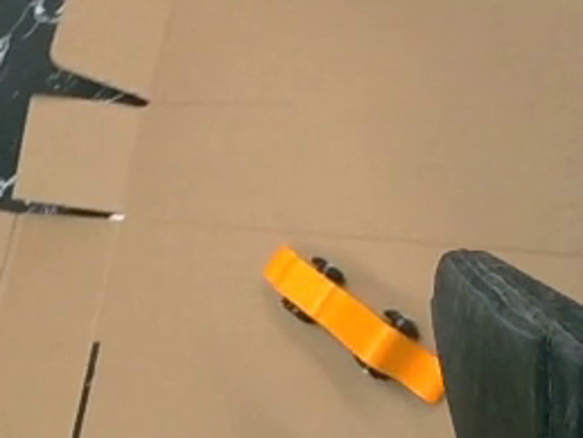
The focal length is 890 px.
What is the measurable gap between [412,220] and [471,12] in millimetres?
96

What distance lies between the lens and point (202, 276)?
40.7cm

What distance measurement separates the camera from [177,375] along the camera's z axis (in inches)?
15.68

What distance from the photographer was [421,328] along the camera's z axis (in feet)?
1.184

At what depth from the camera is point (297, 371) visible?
377 millimetres

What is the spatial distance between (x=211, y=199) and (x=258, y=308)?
58 mm

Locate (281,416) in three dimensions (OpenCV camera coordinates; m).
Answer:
(-0.005, 0.082, 0.374)

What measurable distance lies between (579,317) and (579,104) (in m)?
0.269

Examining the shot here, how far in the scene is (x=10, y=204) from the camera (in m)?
0.467

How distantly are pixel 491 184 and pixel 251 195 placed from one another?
107 mm

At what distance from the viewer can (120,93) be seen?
0.457 meters

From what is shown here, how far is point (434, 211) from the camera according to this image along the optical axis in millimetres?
372

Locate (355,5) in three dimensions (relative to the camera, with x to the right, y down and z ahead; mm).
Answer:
(30, -100, 415)

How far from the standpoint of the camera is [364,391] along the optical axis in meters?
0.363

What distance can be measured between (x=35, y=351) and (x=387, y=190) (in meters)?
0.190

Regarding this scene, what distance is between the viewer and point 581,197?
0.351 metres

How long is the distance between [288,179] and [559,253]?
0.396 feet

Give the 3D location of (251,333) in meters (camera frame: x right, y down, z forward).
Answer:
(-0.018, 0.049, 0.389)
